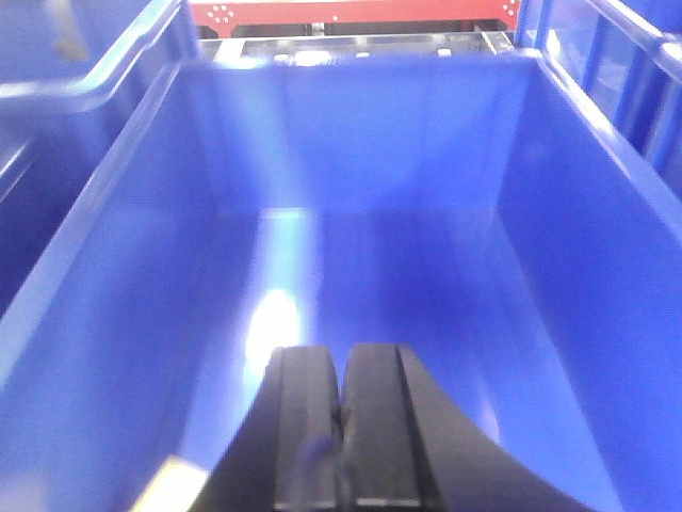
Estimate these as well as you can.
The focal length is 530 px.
<question>Point <249, 108> farther than point <90, 398> by (inches)? Roughly is fine. Return JSON.</question>
<answer>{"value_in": 9}</answer>
<question>From this vantage point, how far off is point <95, 356> (inches)? Roughly is fine. Return JSON.</question>
<answer>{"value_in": 12}</answer>
<question>For this image, is point <303, 497> less than 4 inches away from the camera? Return JSON.</question>
<answer>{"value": true}</answer>
<question>Would you say point <450, 444> is behind point <572, 446>, depth-wise, from the camera's view? Return JSON.</question>
<answer>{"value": false}</answer>
<question>Need depth of point <612, 447> from the camera. Measure in inches. Roughly is fine. Return JSON.</question>
<answer>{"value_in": 14}</answer>
<question>Give an estimate of the distance between point <90, 398> and point <303, 497>. Measure in inches. Roughly is fine. Return JSON.</question>
<answer>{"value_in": 10}</answer>
<question>Can you estimate how far point <95, 356> is from point <249, 108> (inches)? Roughly is fine. Return JSON.</question>
<answer>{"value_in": 12}</answer>
<question>how far apart point <572, 446> and point <450, 444>
Measure in inches. Roughly is fine. Return JSON.</question>
<answer>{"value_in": 13}</answer>
